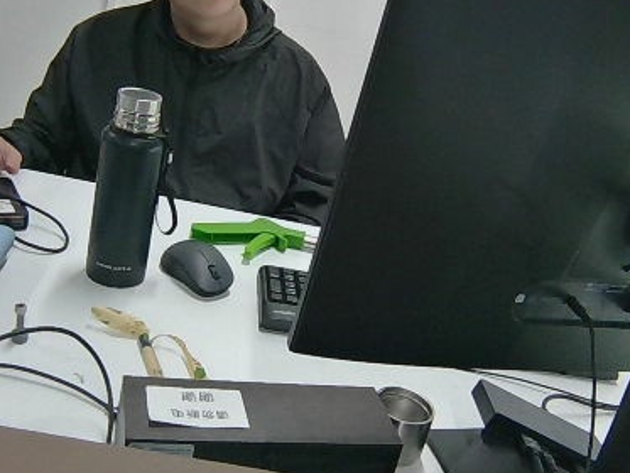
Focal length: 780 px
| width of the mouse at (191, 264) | 62 millimetres |
